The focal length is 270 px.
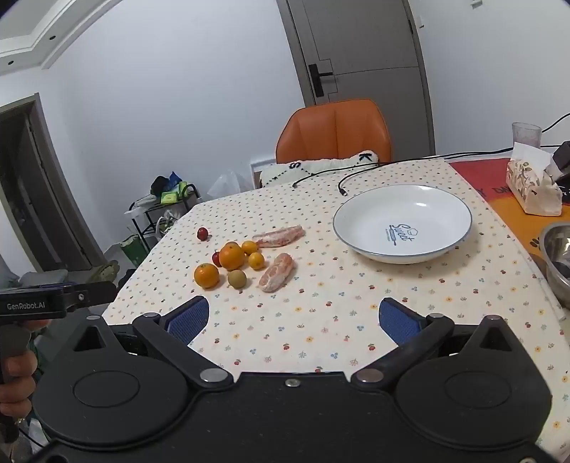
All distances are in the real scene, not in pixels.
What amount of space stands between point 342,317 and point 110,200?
8.835 feet

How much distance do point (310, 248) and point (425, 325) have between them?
326 millimetres

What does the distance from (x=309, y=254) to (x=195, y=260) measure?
0.22m

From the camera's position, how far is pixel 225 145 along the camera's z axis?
185.2cm

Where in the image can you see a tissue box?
(533, 188)

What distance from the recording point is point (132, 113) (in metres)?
1.72

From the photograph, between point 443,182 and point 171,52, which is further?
point 171,52

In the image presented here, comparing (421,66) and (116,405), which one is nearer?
(116,405)

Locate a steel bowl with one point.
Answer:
(558, 263)

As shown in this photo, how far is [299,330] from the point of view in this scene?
280 millimetres

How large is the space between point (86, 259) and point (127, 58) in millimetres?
2133

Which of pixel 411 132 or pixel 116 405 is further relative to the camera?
pixel 411 132

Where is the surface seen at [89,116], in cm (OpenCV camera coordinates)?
(-187.2, -109.3, 171.9)

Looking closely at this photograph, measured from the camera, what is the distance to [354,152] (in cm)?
96.7

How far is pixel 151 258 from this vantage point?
1.713ft

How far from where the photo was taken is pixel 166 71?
1.55 m

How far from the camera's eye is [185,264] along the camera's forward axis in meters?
0.46

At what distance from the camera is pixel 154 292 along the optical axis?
16.01 inches

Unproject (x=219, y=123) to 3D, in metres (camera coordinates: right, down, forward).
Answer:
(-0.538, -0.817, 1.765)
